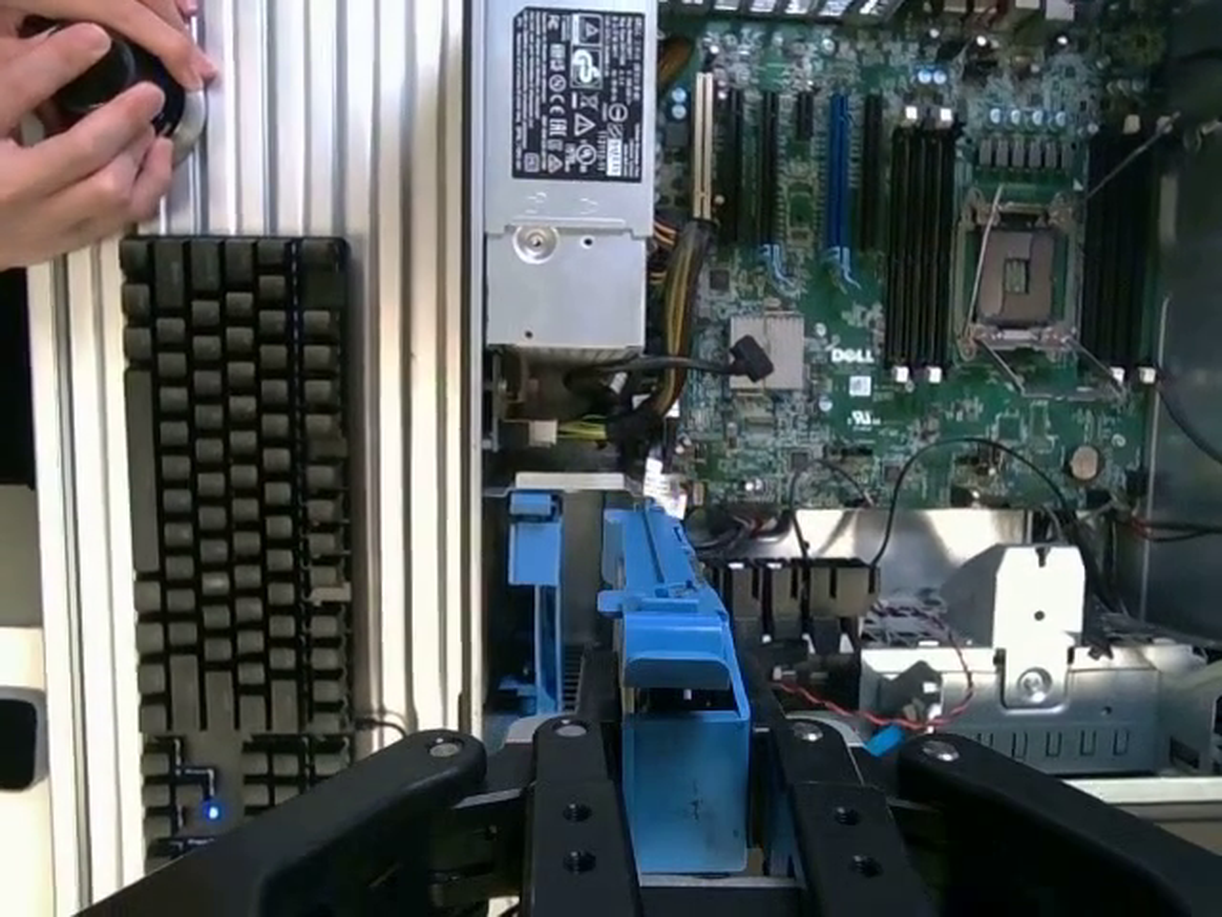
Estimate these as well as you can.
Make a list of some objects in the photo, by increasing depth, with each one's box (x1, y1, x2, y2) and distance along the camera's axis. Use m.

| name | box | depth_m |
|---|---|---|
| silver power supply | [483, 0, 657, 363] | 0.290 |
| black keyboard | [120, 237, 353, 867] | 0.417 |
| green motherboard | [659, 15, 1163, 508] | 0.450 |

